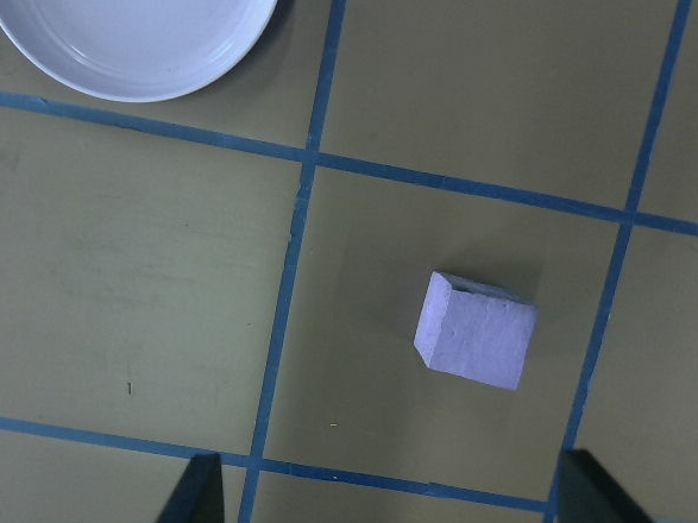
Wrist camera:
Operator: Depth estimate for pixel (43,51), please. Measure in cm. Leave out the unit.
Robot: 35.9
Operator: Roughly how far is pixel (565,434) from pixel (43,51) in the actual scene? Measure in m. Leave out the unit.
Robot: 0.466
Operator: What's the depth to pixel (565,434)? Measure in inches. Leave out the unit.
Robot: 17.0
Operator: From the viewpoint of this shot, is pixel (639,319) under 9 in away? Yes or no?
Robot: no
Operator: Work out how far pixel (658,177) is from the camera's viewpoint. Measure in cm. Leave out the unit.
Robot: 40.5
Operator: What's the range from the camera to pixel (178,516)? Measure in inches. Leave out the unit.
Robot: 4.5
